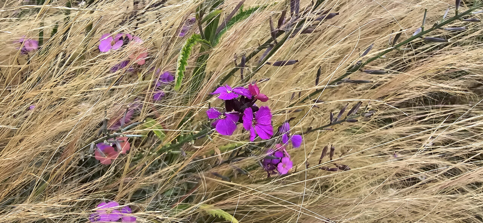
[request] How wide do my fingers need to spread to hold the green serrated leaf at (x=184, y=60) (millimetres)?
[reply] The physical width of the green serrated leaf at (x=184, y=60) comes out to 8 millimetres.
[request] Could you tell me whether the flower cluster at (x=242, y=112) would fit into a gap 20 millimetres wide?
[reply] No.
[request] the green leaf at (x=241, y=18), width
Report lengths in millimetres.
[reply] To fit around the green leaf at (x=241, y=18), the fingers should spread 7 millimetres.
[request] From the camera, how far is the green serrated leaf at (x=184, y=60) (millimetres)?
[reply] The green serrated leaf at (x=184, y=60) is at a depth of 311 millimetres.
[request] Q: distance between the flower cluster at (x=242, y=112) and the green leaf at (x=241, y=18) (millimetres)?
[reply] The direct distance between the flower cluster at (x=242, y=112) and the green leaf at (x=241, y=18) works out to 93 millimetres.
